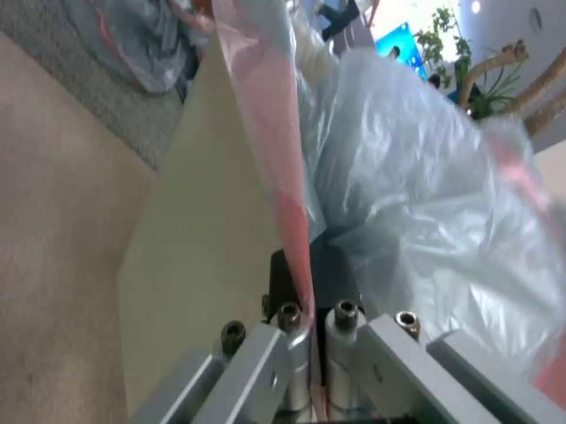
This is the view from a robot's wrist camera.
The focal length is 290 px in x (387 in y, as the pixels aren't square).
The camera's distance to point column 137, row 106 comes out to 62 cm.
The camera's distance to point column 22, row 115 comes out to 42 cm.
The camera's distance to point column 75, row 372 comes out to 39 cm.
The camera's distance to point column 95, row 176 comes out to 50 cm.
The camera's distance to point column 65, row 61 comes out to 50 cm.
